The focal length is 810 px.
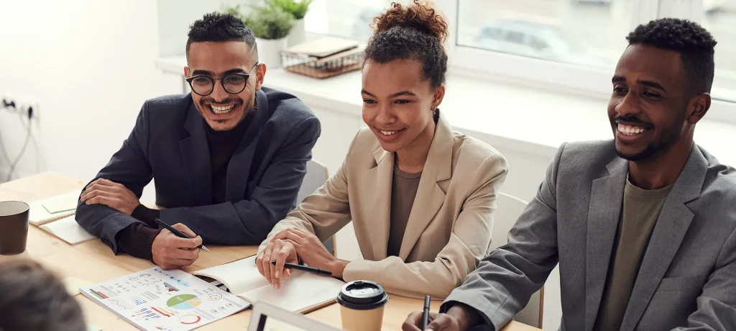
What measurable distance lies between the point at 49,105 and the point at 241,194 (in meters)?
2.47

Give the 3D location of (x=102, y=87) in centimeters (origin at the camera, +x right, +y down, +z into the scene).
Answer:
(-132, -39, 400)

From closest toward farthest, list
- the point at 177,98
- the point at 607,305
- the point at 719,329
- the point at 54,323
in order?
the point at 54,323 → the point at 719,329 → the point at 607,305 → the point at 177,98

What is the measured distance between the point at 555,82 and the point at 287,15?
122cm

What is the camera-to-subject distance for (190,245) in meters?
1.89

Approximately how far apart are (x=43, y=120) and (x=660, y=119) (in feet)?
11.8

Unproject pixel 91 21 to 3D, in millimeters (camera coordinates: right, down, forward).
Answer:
(-1344, -697, 3920)

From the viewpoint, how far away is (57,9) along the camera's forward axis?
4.06 metres

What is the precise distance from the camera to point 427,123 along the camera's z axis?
6.51ft

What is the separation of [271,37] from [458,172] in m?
1.88

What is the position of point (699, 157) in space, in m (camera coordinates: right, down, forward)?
(0.67, -0.02, 1.64)

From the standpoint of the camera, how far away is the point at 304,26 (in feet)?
12.3

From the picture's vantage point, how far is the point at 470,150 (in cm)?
196

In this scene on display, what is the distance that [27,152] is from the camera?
4.48 meters

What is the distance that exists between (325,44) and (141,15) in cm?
87

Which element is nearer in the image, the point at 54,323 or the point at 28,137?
the point at 54,323

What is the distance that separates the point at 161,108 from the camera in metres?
2.34

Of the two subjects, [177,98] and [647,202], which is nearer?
[647,202]

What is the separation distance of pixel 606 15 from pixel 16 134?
3.22m

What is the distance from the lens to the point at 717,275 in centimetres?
153

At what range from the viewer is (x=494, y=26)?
3334 mm

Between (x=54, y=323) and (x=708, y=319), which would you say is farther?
(x=708, y=319)

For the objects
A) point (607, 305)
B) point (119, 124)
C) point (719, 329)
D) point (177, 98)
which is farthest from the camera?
point (119, 124)
